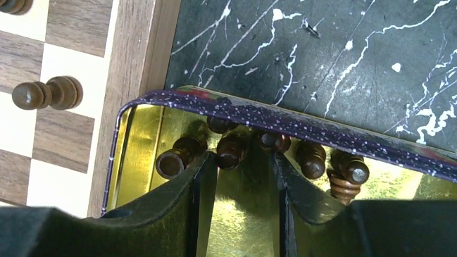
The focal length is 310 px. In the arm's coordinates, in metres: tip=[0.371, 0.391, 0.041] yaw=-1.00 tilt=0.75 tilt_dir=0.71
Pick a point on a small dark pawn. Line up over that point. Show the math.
Small dark pawn: at (274, 141)
Going straight down, the gripper lands at: (240, 158)
Gap right in the picture ≈ 0.017 m
Gap up in the picture ≈ 0.010 m
Picture right, in the arm's axes = (cos(yaw), sin(yaw)) = (cos(-1.00), sin(-1.00)) = (0.540, -0.841)
Picture up, in the arm's axes = (-sin(yaw), cos(yaw)) = (0.841, 0.540)
Move = gap right × picture right + gap up × picture up = 0.017 × (0.540, -0.841) + 0.010 × (0.841, 0.540) = (0.018, -0.009) m
Goal = tip + move = (0.371, 0.391) + (0.018, -0.009) = (0.389, 0.382) m
Distance to move = √(0.018² + (-0.009)²) = 0.02012 m
Already lined up (within 0.02 m)? 0.02012 ≥ 0.02, so no
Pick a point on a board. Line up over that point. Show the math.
Board: at (33, 153)
Going straight down, the gripper lands at: (240, 158)
Gap right in the picture ≈ -0.107 m
Gap up in the picture ≈ 0.001 m
Picture right, in the arm's axes = (cos(yaw), sin(yaw)) = (cos(-1.00), sin(-1.00)) = (0.540, -0.841)
Picture up, in the arm's axes = (-sin(yaw), cos(yaw)) = (0.841, 0.540)
Move = gap right × picture right + gap up × picture up = -0.107 × (0.540, -0.841) + 0.001 × (0.841, 0.540) = (-0.057, 0.091) m
Goal = tip + move = (0.371, 0.391) + (-0.057, 0.091) = (0.314, 0.482) m
Distance to move = √((-0.057)² + 0.091²) = 0.107 m
Already lined up (within 0.02 m)? 0.107 ≥ 0.02, so no
